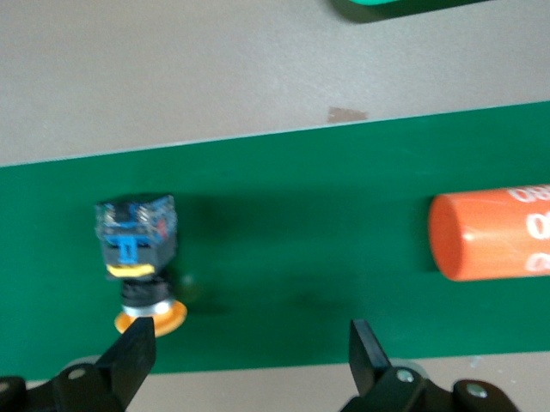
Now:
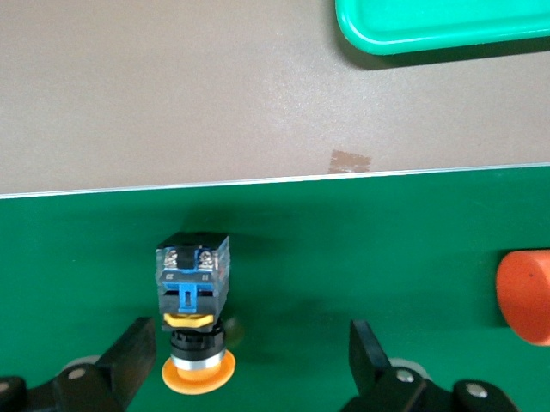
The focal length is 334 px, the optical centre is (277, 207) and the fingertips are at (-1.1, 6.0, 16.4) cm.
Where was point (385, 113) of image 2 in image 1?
[380, 67]
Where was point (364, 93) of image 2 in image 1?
[358, 48]
